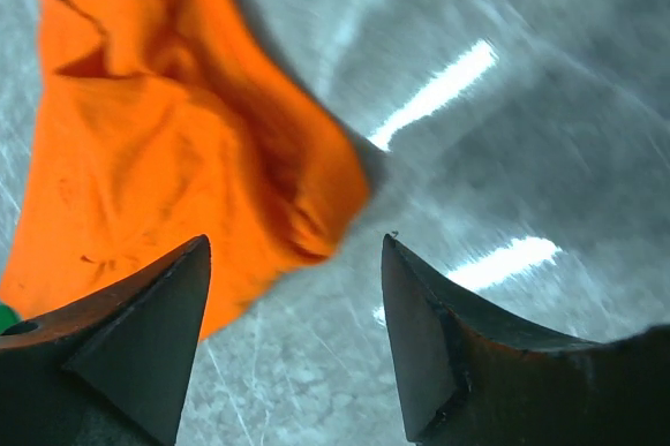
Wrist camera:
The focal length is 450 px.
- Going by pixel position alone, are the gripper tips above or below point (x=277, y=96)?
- Below
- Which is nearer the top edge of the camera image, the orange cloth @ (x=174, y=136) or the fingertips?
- The orange cloth @ (x=174, y=136)
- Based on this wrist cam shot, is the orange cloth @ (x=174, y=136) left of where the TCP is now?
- Yes
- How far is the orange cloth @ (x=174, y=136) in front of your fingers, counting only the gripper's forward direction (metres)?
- Roughly 0.072 m
